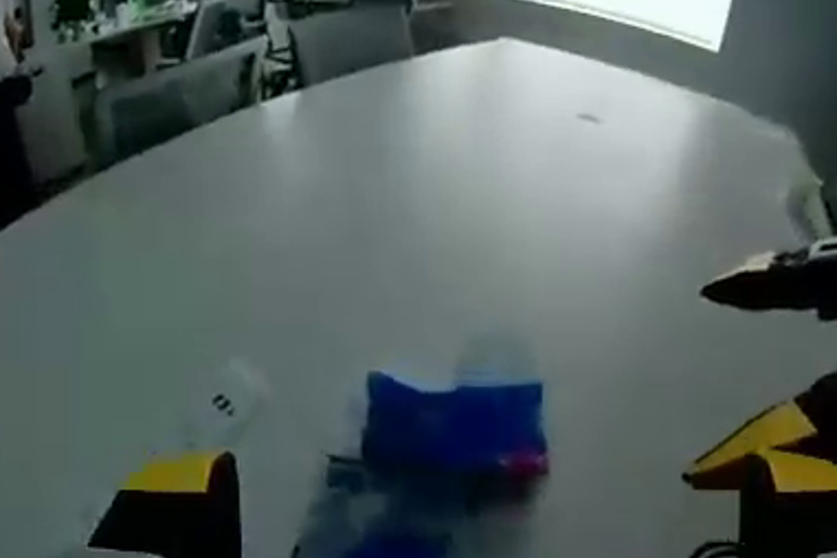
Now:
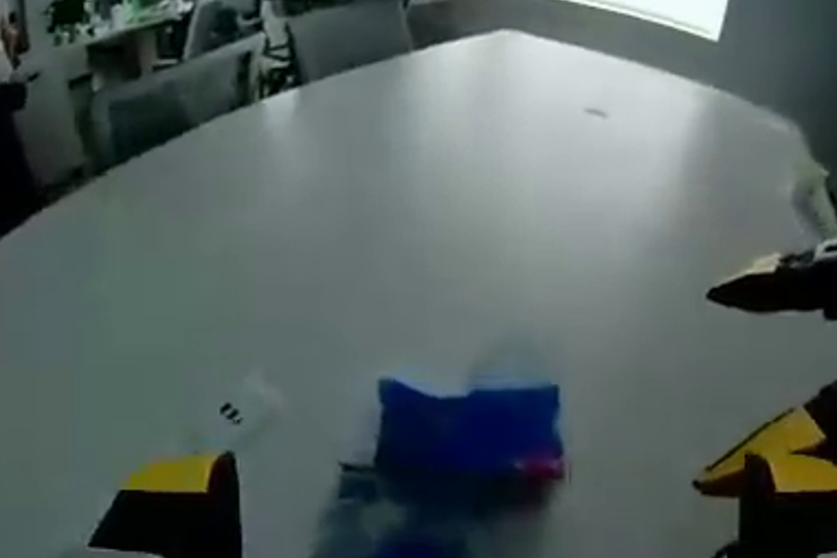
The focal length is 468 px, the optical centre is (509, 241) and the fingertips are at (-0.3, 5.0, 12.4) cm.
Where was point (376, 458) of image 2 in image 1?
[363, 450]
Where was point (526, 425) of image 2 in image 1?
[509, 421]
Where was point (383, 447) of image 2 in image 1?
[369, 439]
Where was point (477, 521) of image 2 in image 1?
[466, 515]
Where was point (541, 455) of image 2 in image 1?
[525, 452]
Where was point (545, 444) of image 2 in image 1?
[530, 441]
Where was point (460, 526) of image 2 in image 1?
[446, 519]
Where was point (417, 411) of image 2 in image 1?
[405, 405]
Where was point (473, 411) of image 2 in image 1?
[459, 407]
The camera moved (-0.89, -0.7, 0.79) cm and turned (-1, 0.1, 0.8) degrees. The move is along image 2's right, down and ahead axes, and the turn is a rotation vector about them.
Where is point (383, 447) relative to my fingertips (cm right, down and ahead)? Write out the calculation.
In image 1: (369, 439)
Lens distortion: large, but it has little effect on this depth
Corrected for the turn = (369, 439) rotated by (1, -0.1, -0.8) degrees = (372, 431)
Shift in y = 431 − 447 = -16 px
Pixels from centre = 431 − 241 = 190 px
Depth = (focal length × move down − pixels from centre × move ahead) / shift = (468 × (-0.7) − 190 × 0.79) / (-16) = (-327.6 − 150.1) / (-16) = -477.7 / (-16) = 29.9 cm
Right of the camera ≈ -8.9 cm
Down from the camera ≈ 14.5 cm
From the fingertips = (right, down, depth) − fingertips = (-8.9, 14.5, 29.9) − (-0.3, 5.0, 12.4) = (-8.6, 9.5, 17.5) cm
Would the fingertips close on that exact spot? no
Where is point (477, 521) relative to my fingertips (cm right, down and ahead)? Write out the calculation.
In image 1: (466, 515)
Lens distortion: too large to triangulate
Depth by eye ≈ 28.4 cm
Right of the camera ≈ -2.2 cm
Down from the camera ≈ 19.5 cm
From the fingertips = (right, down, depth) − fingertips = (-2.2, 19.5, 28.4) − (-0.3, 5.0, 12.4) = (-1.9, 14.5, 16.0) cm
Would the fingertips close on that exact spot? no
